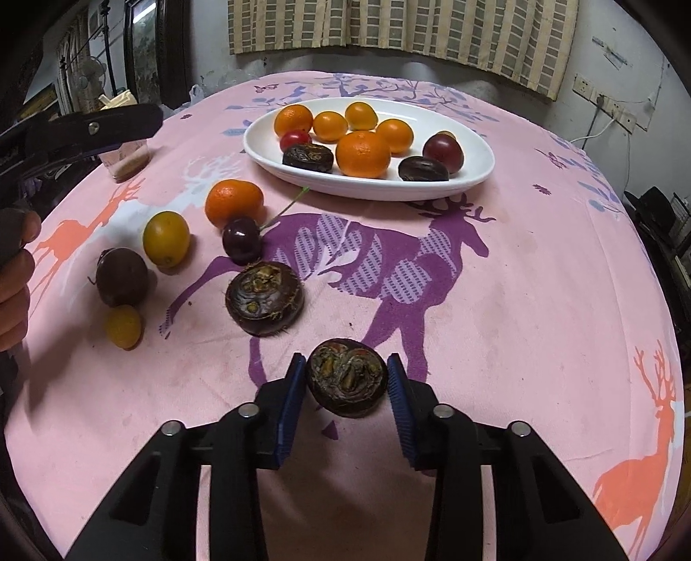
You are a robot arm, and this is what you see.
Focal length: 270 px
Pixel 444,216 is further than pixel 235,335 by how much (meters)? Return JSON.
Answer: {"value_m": 0.061}
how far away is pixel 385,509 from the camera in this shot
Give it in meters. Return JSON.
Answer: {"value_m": 0.086}
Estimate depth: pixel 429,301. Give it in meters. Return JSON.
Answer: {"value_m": 0.149}
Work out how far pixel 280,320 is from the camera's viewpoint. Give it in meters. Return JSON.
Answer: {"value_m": 0.127}
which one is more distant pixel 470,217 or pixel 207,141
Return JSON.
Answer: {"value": "pixel 207,141"}
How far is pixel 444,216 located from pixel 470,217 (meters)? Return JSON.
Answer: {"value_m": 0.024}
